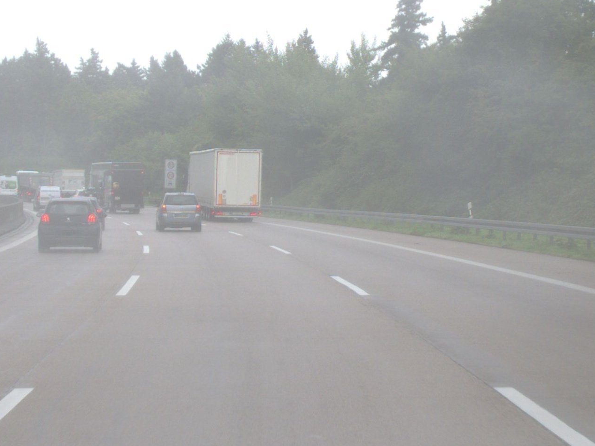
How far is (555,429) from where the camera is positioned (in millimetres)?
10625

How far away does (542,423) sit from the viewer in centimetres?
1087

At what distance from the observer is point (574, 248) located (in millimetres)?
43530

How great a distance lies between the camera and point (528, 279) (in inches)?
1154

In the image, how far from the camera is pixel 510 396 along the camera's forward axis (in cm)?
1231

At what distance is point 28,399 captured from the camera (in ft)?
39.5
